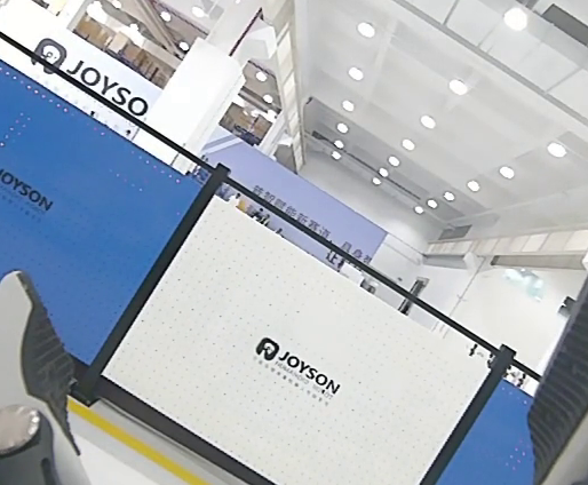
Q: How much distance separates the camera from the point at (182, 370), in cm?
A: I'd estimate 234 cm.
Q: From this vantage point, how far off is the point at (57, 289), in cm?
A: Close to 236 cm.
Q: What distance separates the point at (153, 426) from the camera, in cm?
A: It's about 233 cm away.
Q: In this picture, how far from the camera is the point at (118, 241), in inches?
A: About 93 in.
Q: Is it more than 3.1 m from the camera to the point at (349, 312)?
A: no
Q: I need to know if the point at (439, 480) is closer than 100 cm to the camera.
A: no
